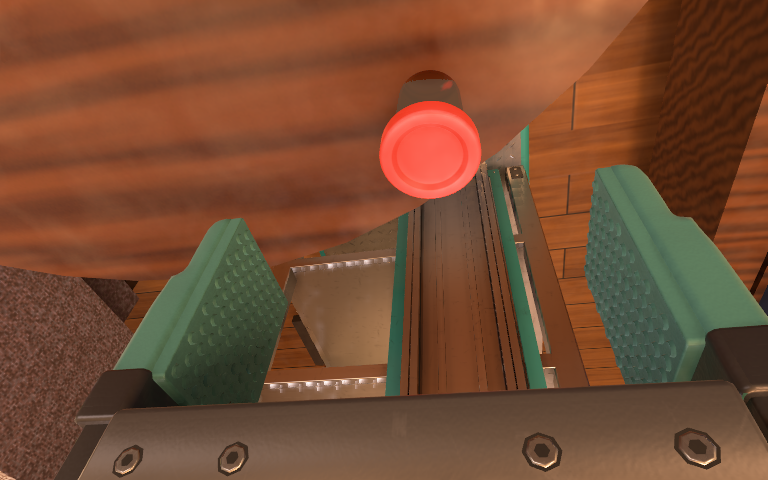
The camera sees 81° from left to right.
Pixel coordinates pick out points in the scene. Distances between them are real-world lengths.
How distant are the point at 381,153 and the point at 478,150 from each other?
3.8 centimetres

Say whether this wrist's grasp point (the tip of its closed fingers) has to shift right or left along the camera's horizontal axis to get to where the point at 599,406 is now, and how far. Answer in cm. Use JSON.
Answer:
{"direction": "right", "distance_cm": 1.9}

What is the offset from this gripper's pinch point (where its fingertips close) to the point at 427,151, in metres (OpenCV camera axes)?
(0.008, -0.037, 0.046)

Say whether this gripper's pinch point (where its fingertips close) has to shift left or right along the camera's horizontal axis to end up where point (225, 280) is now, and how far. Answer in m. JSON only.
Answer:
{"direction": "left", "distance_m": 0.051}

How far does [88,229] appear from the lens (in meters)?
0.294

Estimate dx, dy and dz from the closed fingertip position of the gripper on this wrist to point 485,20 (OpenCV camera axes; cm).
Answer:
(3.4, -9.7, 6.2)

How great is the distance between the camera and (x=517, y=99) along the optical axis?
215mm

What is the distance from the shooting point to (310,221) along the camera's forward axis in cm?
27.6

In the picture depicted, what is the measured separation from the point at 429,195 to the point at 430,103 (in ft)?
0.127

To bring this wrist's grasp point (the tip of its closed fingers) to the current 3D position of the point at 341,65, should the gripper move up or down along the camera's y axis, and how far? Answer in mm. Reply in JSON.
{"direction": "up", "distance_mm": 84}

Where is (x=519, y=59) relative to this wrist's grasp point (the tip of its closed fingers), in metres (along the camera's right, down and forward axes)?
(0.052, -0.084, 0.072)

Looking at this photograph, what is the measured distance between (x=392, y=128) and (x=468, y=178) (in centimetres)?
3.8

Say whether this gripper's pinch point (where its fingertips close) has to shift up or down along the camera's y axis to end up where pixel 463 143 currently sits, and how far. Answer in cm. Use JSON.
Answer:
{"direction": "up", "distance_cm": 3.9}

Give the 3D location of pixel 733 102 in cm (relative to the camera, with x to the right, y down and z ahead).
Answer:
(50.3, -19.8, 64.2)

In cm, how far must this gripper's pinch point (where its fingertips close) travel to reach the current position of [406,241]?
74.0

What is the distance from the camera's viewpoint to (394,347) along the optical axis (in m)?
0.689

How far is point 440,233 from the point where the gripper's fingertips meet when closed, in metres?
0.742

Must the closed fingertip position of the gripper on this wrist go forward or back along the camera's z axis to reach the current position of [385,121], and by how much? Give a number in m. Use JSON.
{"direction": "forward", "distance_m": 0.097}

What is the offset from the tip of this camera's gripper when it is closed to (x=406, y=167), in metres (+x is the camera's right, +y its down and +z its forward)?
(-0.001, -0.031, 0.052)

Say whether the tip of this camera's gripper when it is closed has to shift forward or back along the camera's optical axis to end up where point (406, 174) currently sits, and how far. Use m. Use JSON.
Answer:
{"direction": "forward", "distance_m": 0.054}
